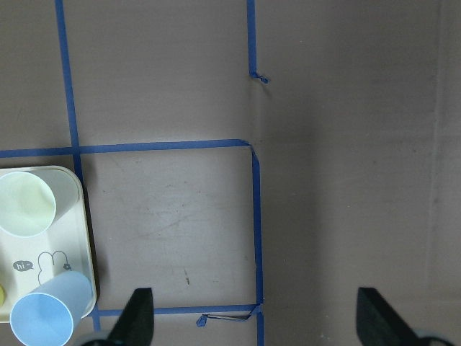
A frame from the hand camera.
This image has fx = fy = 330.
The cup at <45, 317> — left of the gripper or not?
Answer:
yes
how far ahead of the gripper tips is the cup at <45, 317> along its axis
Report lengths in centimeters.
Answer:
26.4 cm
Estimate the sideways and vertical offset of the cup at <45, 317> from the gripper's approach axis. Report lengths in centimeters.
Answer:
26.3 cm left; 16.4 cm down
